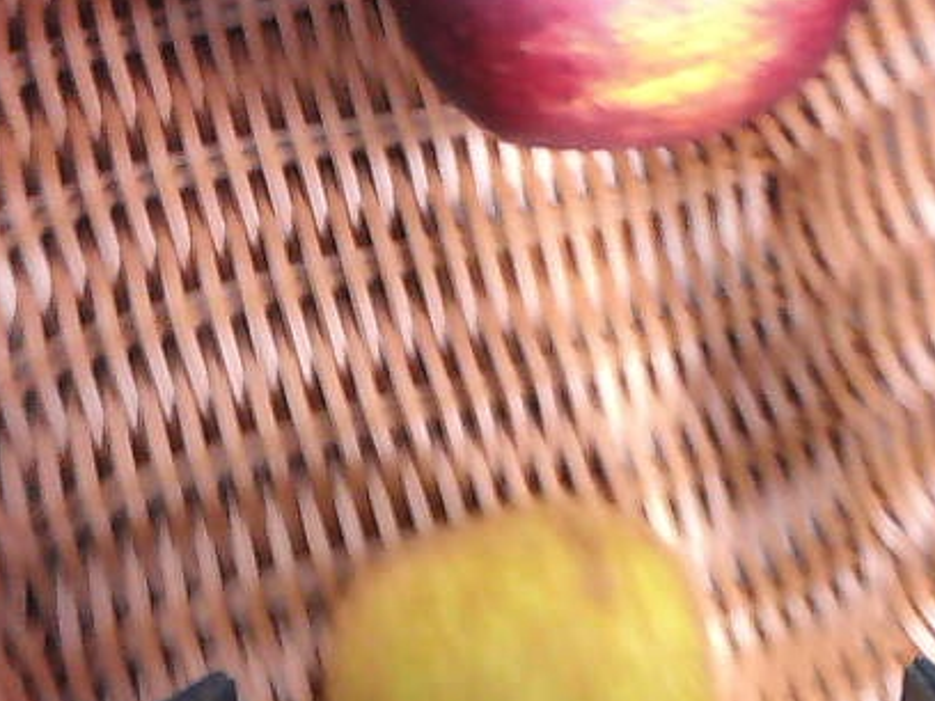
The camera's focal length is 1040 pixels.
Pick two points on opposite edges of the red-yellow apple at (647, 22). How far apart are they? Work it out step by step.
True size ≈ 5.9 cm
Endpoints: (399, 22), (842, 22)
Size in pixels = 842 - 399 = 443 px
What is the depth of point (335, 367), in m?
0.16
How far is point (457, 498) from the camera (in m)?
0.17
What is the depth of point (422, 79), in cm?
16.9
